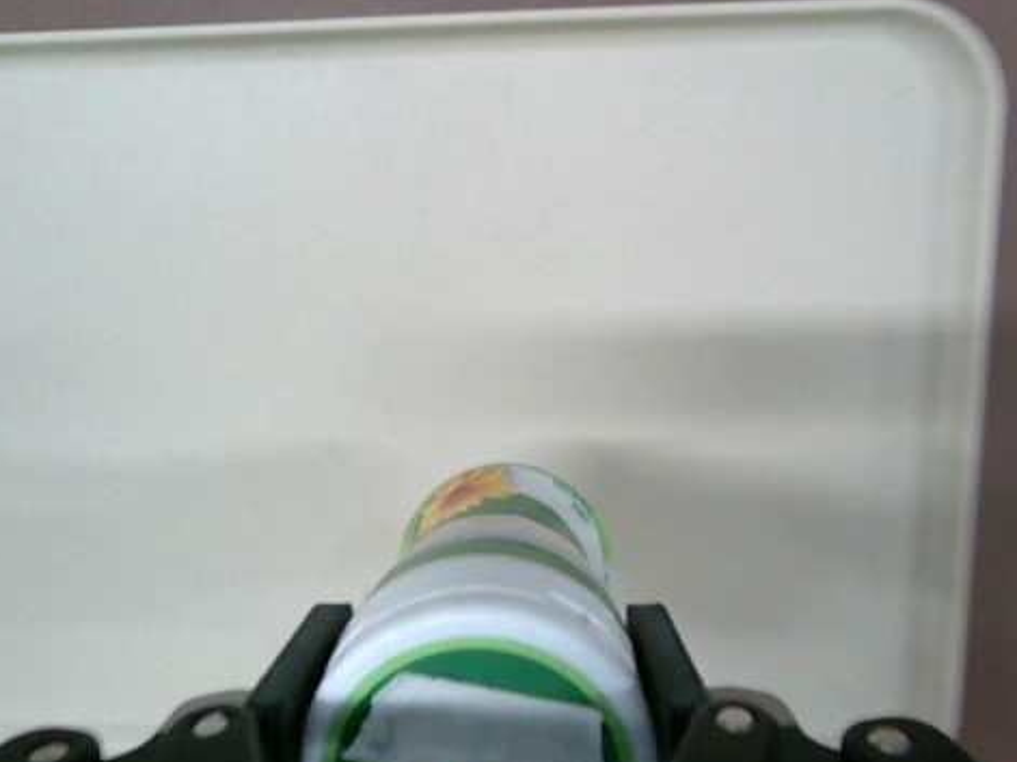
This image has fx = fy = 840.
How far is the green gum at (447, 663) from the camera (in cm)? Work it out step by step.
True span ≈ 4.4 cm
Edges: (327, 663), (633, 663)
Span in the image = 633 - 327 = 306 px
Distance from the camera = focal length * true span / span in the image = 840 * 4.4 / 306 = 12.1 cm
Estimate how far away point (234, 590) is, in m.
0.298
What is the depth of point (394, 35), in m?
0.261
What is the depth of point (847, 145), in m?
0.260
